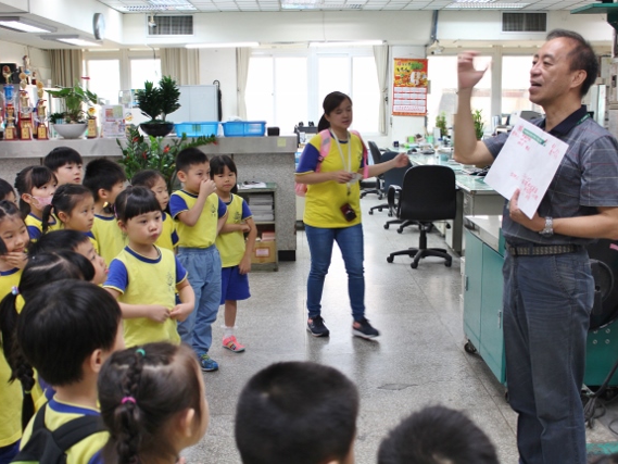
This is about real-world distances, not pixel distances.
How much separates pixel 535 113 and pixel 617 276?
5703mm

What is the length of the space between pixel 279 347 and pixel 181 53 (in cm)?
967

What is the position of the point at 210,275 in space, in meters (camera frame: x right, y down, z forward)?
(-0.52, 0.23, 3.53)

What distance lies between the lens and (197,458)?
274cm

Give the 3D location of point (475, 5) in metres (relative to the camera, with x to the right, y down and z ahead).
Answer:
(2.72, -3.70, 11.05)

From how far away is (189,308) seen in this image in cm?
252

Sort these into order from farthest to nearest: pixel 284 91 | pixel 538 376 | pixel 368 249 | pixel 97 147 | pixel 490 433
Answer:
pixel 284 91 > pixel 368 249 > pixel 97 147 > pixel 490 433 > pixel 538 376

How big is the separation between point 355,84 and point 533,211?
11729 mm

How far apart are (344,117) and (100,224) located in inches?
60.5

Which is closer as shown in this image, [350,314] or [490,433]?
[490,433]

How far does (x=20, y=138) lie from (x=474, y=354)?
4.19 metres

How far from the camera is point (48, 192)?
3329 millimetres

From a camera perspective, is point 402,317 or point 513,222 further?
point 402,317

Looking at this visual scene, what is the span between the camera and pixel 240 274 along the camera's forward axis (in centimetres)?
392

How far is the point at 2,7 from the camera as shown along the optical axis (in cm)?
740

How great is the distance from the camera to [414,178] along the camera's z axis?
19.8 ft

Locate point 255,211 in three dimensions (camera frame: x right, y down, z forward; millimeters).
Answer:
(-482, -187, 6108)

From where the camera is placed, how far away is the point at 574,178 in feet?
6.93

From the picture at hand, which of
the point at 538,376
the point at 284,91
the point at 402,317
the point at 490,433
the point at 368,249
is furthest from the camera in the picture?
the point at 284,91

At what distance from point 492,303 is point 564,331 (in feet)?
4.04

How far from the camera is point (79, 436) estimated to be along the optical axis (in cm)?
135

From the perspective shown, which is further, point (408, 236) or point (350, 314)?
point (408, 236)

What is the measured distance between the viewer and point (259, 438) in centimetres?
111
